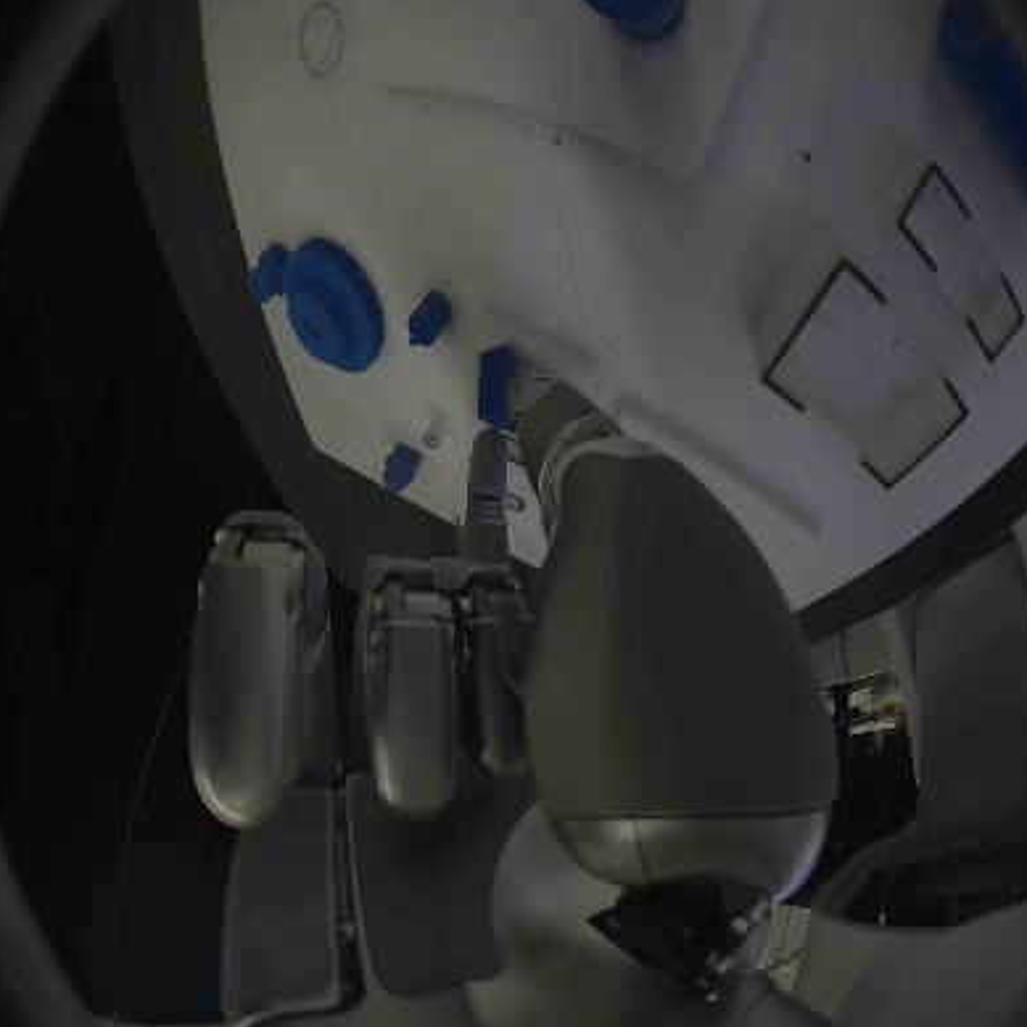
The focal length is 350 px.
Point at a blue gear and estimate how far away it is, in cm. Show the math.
Location: (336, 312)
Edge pixels: (302, 247), (363, 369)
Size in the image = √((363 − 302)² + (369 − 247)²) = 136 px
True size ≈ 6.1 cm
Depth = focal length × true size / size in the image = 350 × 6.1 / 136 = 15.7 cm
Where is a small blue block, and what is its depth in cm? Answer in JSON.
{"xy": [402, 465], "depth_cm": 22.6}
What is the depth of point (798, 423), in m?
0.12
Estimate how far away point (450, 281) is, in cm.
13.3
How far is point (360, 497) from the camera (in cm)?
33.6
